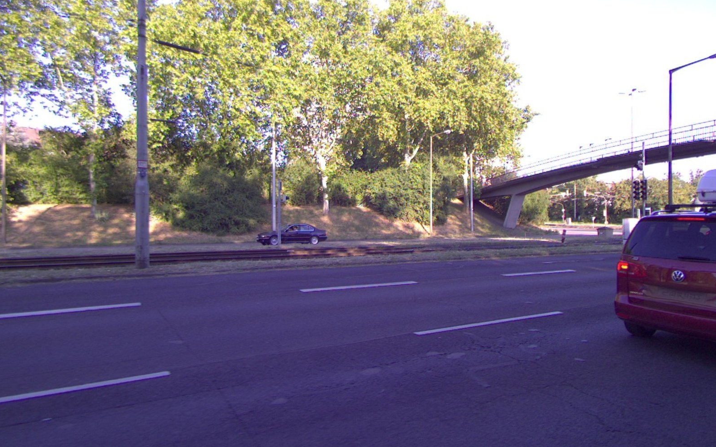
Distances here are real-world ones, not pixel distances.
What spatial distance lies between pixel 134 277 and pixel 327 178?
35.5m

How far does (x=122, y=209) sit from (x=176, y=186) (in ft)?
15.3

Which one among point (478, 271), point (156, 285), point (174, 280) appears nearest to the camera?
point (156, 285)

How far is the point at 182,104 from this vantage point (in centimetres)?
4303

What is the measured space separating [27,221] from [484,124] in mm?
45458

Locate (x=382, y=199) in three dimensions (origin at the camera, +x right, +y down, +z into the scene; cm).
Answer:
(259, -246, 4693)

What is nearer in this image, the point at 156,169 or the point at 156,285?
the point at 156,285

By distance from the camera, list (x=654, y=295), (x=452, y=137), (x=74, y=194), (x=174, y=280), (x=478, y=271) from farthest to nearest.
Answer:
(x=452, y=137) → (x=74, y=194) → (x=478, y=271) → (x=174, y=280) → (x=654, y=295)

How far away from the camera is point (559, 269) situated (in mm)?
12033

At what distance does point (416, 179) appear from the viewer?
154 ft

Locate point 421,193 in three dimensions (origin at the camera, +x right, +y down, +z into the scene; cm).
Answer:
(683, -305, 4722)

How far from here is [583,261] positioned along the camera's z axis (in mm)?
14056

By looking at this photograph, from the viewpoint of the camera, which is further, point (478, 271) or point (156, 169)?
point (156, 169)

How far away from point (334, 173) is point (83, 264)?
40.2 meters

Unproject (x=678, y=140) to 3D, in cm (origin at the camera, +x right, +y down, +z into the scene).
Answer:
(2220, -549, 3041)

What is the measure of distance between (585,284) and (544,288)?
140cm

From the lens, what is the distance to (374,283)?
889cm

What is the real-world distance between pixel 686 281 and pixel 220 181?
35.2 meters

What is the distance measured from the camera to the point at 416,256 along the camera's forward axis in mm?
14183

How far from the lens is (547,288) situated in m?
8.62

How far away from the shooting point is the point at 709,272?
4734mm

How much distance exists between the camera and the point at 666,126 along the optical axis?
103ft

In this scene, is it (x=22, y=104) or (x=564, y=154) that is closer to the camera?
(x=22, y=104)
